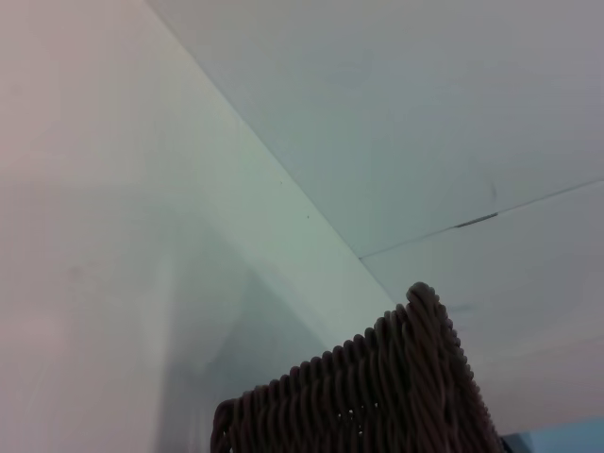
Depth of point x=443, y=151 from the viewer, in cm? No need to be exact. 50 cm
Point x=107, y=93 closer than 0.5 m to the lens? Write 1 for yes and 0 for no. 1
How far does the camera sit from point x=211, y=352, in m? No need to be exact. 0.31 m
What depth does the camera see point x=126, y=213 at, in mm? 285 mm
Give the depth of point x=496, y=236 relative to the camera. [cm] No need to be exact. 60 cm
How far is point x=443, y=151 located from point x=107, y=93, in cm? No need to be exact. 30 cm
